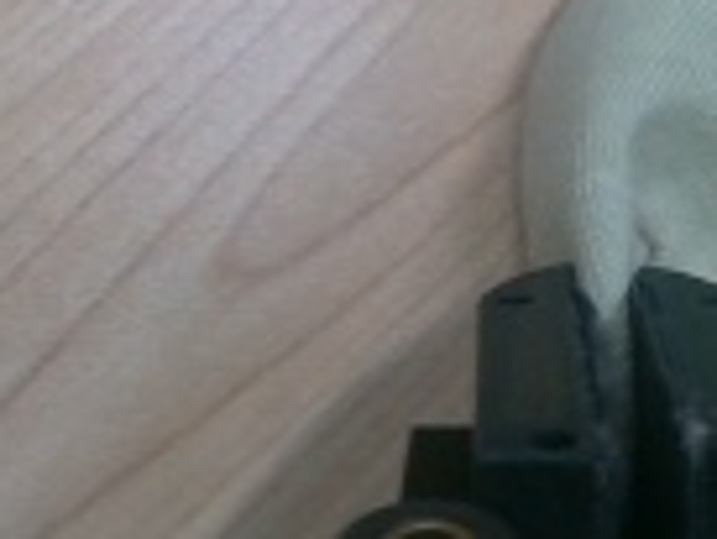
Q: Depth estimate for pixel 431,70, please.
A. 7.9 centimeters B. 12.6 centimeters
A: B
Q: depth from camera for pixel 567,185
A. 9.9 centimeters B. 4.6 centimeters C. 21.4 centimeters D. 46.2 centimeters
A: A
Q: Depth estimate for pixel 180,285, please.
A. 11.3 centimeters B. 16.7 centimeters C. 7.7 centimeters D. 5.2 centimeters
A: A
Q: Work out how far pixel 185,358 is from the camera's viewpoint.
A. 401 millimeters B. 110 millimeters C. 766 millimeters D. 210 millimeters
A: B
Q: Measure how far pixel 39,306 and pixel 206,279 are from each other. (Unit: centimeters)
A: 1.5 centimeters
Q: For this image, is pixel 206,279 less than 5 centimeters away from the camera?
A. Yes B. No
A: B
